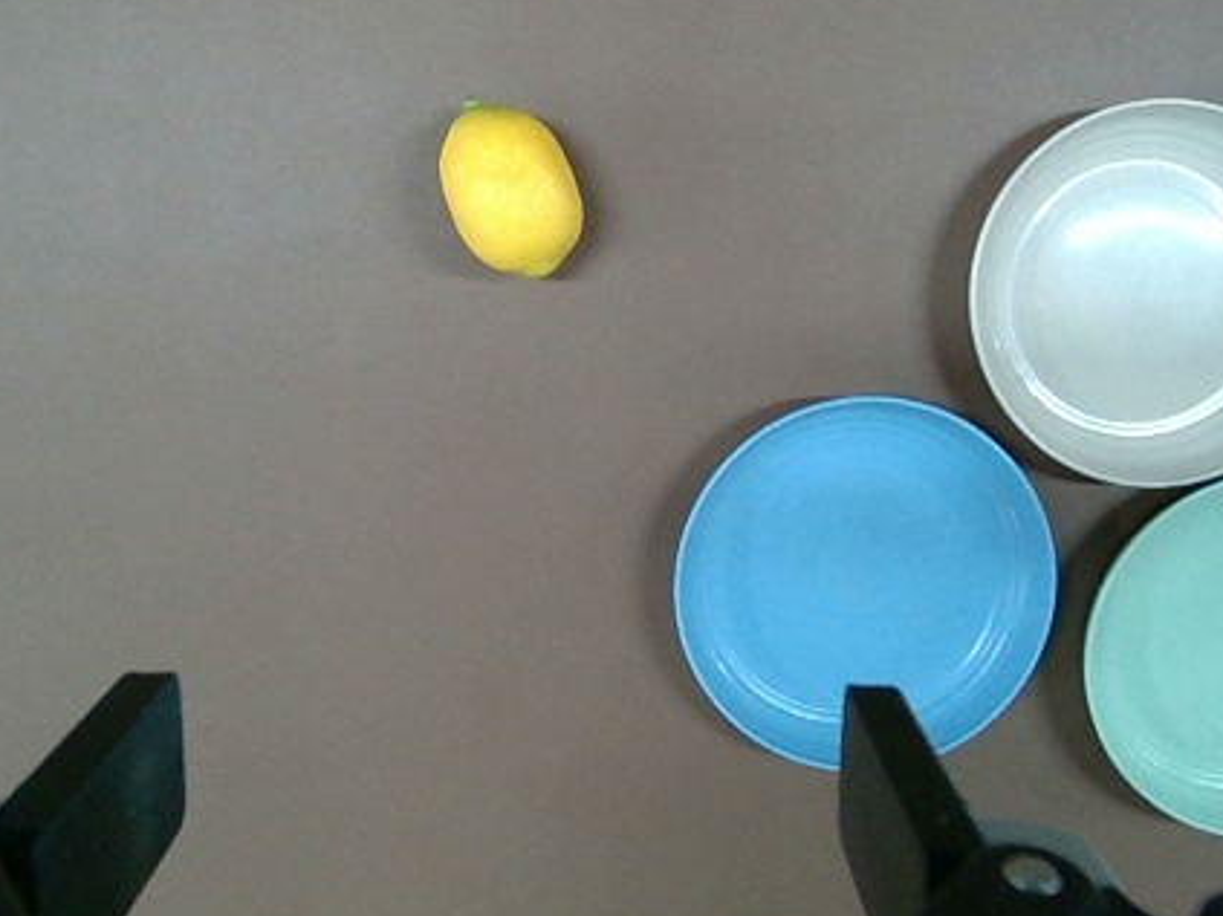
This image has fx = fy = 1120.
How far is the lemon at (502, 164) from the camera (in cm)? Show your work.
Real span: about 8.7 cm
Edge pixels: (482, 103), (539, 276)
Span in the image = sqrt((539 - 482)^2 + (276 - 103)^2) = 182 px
Distance from the camera = focal length * real span / span in the image = 1120 * 8.7 / 182 = 53.5 cm
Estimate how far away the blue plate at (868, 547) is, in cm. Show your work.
Real span: about 19.5 cm
Edge pixels: (678, 607), (1052, 550)
Span in the image = sqrt((1052 - 678)^2 + (607 - 550)^2) = 378 px
Distance from the camera = focal length * real span / span in the image = 1120 * 19.5 / 378 = 57.8 cm
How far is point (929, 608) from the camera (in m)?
0.594
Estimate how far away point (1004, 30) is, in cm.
58.1
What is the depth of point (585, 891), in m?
0.611
